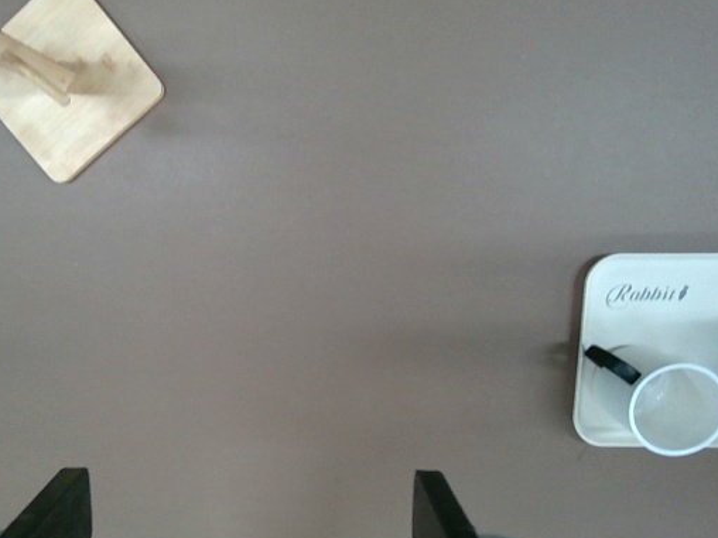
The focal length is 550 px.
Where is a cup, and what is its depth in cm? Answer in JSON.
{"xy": [679, 401], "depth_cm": 57.9}
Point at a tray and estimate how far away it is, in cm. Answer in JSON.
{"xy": [669, 301], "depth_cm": 59.8}
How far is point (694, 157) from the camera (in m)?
0.57
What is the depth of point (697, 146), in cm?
57.3
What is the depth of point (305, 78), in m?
0.58
